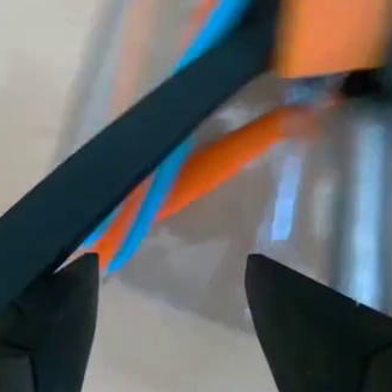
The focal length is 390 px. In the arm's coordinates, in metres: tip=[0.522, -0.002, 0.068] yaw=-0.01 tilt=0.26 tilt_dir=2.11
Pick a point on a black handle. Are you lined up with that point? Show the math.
Black handle: at (119, 159)
Where the gripper would land: (184, 222)
Offset right in the picture ~ -0.013 m
Offset up in the picture ~ 0.031 m
Picture right, in the arm's axes = (cos(yaw), sin(yaw)) = (cos(-0.01), sin(-0.01)) = (1.000, -0.010)
Picture up, in the arm's axes = (-sin(yaw), cos(yaw)) = (0.010, 1.000)
Move = offset right * picture right + offset up * picture up = -0.013 * (1.000, -0.010) + 0.031 * (0.010, 1.000) = (-0.013, 0.031) m
Goal = tip + move = (0.522, -0.002) + (-0.013, 0.031) = (0.509, 0.029) m
Distance to move = sqrt((-0.013)**2 + 0.031**2) = 0.034 m
Lined up (within 0.02 m)? 0.034 >= 0.02, so no
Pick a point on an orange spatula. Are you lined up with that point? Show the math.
Orange spatula: at (238, 152)
Where the gripper would land: (184, 222)
Offset right in the picture ~ 0.022 m
Offset up in the picture ~ 0.032 m
Picture right, in the arm's axes = (cos(yaw), sin(yaw)) = (cos(-0.01), sin(-0.01)) = (1.000, -0.010)
Picture up, in the arm's axes = (-sin(yaw), cos(yaw)) = (0.010, 1.000)
Move = offset right * picture right + offset up * picture up = 0.022 * (1.000, -0.010) + 0.032 * (0.010, 1.000) = (0.022, 0.032) m
Goal = tip + move = (0.522, -0.002) + (0.022, 0.032) = (0.544, 0.030) m
Distance to move = sqrt(0.022**2 + 0.032**2) = 0.039 m
Lined up (within 0.02 m)? 0.039 >= 0.02, so no
